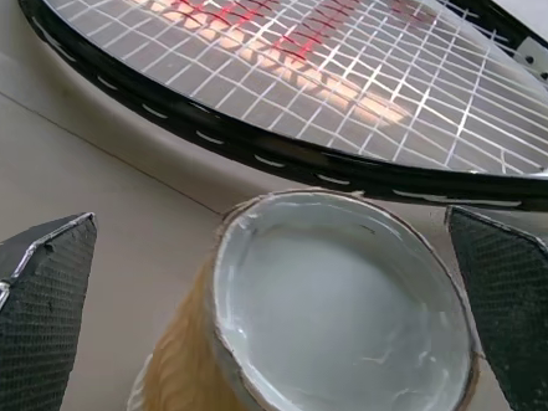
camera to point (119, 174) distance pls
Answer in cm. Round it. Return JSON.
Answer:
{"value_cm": 20}
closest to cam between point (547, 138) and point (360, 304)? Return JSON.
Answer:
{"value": "point (360, 304)"}
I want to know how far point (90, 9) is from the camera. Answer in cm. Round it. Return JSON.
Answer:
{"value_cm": 23}
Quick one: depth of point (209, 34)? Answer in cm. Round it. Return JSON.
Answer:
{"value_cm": 24}
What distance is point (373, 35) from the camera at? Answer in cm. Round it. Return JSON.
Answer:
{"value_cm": 27}
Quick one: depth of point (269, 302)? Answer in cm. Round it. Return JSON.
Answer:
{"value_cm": 9}
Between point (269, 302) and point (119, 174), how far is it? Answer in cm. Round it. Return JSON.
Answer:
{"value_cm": 13}
